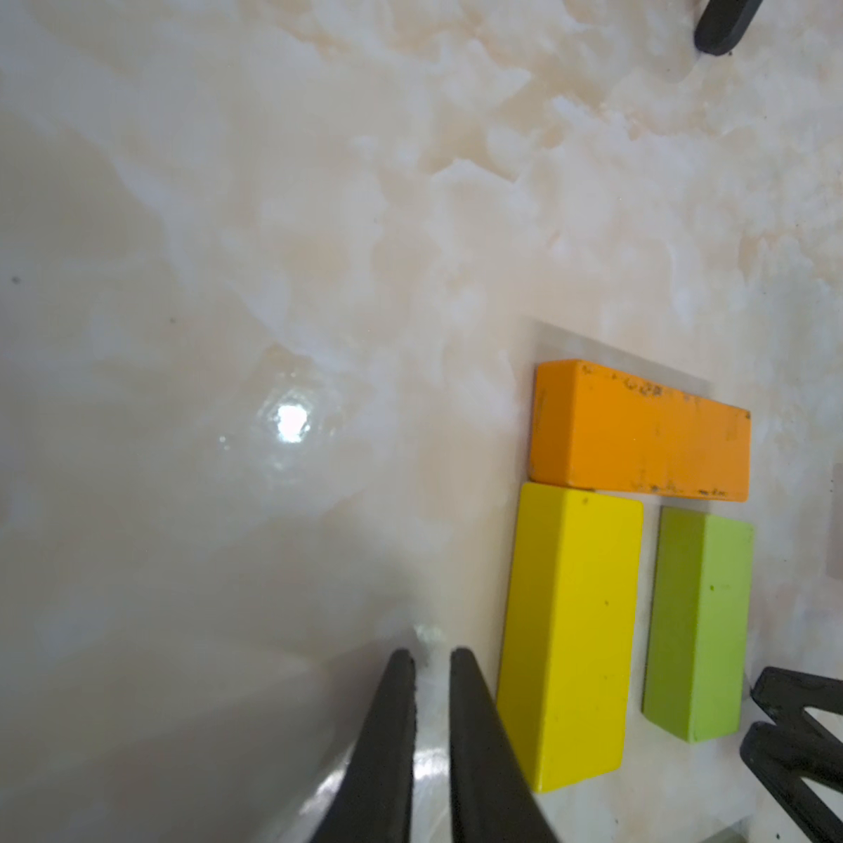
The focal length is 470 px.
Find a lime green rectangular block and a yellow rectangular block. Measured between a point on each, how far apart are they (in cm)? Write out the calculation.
Lime green rectangular block: pixel (705, 546), depth ≈ 13.7 cm
Yellow rectangular block: pixel (579, 531), depth ≈ 10.7 cm
Difference across the image ≈ 4.7 cm
Depth difference = 13.7 - 10.7 = 3.0 cm
Straight-line distance = √(difference across the image² + depth difference²) = √(4.7² + 3.0²) = 5.6 cm
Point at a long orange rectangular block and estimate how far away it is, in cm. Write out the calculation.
Location: (621, 434)
Opposite edges: (637, 491), (646, 380)
Span in pixels = √((646 - 637)² + (491 - 380)²) = 111 px
Actual span ≈ 2.7 cm
Depth = focal length · actual span / span in pixels = 470 · 2.7 / 111 = 11.4 cm
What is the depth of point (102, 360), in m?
0.07
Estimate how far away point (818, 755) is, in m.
0.14
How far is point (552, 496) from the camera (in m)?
0.11
